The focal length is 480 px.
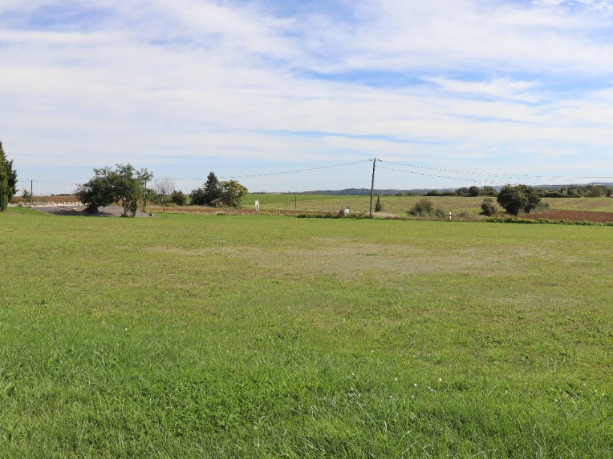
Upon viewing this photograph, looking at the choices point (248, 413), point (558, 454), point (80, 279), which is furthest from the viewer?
point (80, 279)

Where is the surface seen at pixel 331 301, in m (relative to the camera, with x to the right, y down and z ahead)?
(0.53, 1.49, 9.85)

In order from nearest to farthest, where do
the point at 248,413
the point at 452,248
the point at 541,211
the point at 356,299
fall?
the point at 248,413 < the point at 356,299 < the point at 452,248 < the point at 541,211

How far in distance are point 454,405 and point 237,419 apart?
1.64m

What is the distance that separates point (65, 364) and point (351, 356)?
303 centimetres

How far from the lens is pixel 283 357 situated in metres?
5.49

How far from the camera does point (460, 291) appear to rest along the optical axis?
1116cm

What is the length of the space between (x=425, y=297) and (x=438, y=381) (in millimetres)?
5938

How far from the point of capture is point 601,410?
3667 mm

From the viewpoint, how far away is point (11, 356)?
4970 mm

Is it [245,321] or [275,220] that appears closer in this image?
[245,321]

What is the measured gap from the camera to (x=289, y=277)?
43.7 ft

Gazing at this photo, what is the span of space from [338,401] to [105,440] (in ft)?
5.54

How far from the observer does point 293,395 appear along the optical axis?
158 inches

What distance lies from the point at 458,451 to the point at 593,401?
177 centimetres

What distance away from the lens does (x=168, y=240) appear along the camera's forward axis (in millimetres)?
23855

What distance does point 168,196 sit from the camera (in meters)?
80.9

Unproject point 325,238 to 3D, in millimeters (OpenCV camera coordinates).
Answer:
(1108, 510, 27221)

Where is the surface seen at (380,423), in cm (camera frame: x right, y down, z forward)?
(54, 139, 342)

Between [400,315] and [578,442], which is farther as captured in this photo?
[400,315]

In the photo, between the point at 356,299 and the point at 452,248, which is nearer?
the point at 356,299

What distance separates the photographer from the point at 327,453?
3.09 meters

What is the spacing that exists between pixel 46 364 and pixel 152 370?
1.07m
